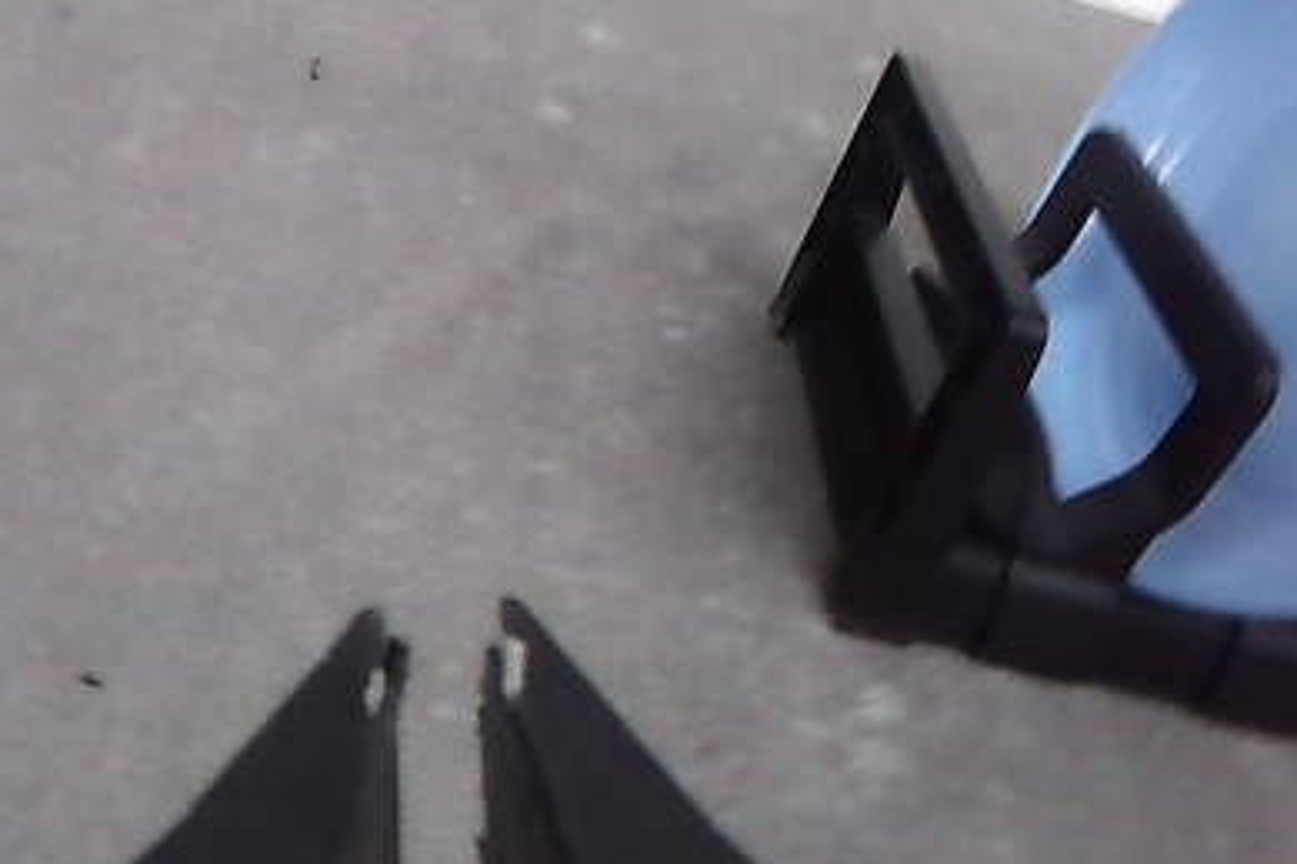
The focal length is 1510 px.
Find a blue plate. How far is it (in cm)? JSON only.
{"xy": [1291, 101], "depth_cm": 38.0}
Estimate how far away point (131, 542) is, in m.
0.282
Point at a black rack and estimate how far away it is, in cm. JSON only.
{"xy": [958, 545], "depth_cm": 31.2}
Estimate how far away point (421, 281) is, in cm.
38.1
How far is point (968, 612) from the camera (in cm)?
31.3
